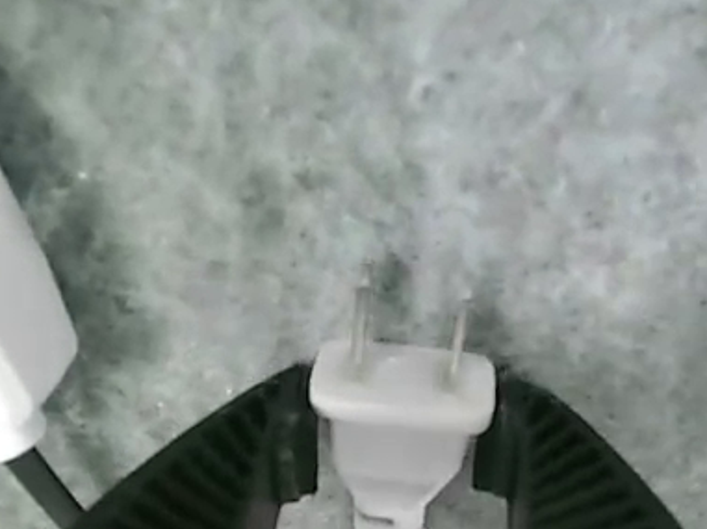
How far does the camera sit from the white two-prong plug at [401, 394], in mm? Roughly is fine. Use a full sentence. Relative to the camera, the white two-prong plug at [401, 394] sits at a depth of 114 mm.
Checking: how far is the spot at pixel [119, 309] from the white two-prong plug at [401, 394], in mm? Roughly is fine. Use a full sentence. The distance separating the spot at pixel [119, 309] and the white two-prong plug at [401, 394] is roughly 42 mm.
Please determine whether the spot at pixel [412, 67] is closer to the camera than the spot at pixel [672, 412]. Yes.
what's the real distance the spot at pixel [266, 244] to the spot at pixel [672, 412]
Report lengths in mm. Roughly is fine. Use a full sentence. The direct distance between the spot at pixel [266, 244] and the spot at pixel [672, 412] works out to 65 mm.
